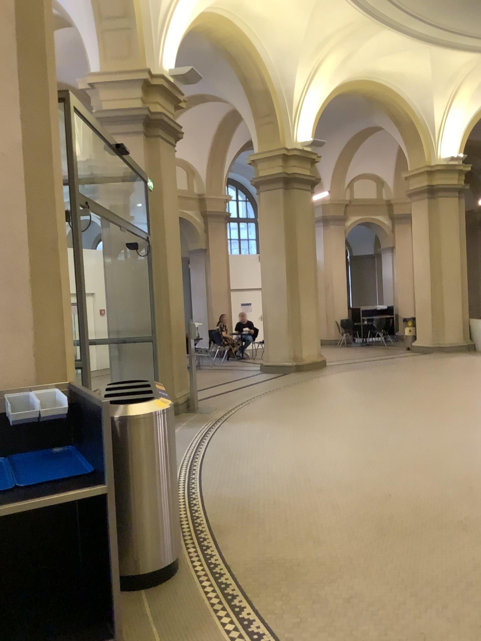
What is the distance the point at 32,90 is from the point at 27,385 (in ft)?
5.39

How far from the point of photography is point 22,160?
9.28 feet

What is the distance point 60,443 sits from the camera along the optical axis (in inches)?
108

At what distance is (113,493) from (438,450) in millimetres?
3683

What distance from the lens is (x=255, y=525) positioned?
3637 millimetres

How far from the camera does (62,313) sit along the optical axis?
3141mm

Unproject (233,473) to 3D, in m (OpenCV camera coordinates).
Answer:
(-0.08, 1.37, 4.70)

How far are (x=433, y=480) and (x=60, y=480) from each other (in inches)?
126

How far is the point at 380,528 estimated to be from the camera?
3.50 meters

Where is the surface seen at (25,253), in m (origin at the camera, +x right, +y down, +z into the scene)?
(-1.16, -0.35, 2.83)

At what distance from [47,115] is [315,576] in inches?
119

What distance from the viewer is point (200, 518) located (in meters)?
3.77

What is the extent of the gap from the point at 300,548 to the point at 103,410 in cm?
175

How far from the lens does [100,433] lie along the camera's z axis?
7.30 ft

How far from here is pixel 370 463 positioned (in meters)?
4.77

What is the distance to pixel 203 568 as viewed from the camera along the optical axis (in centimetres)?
310

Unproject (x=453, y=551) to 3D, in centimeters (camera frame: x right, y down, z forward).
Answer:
(127, 139, 316)

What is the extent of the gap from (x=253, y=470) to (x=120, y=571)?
6.47ft
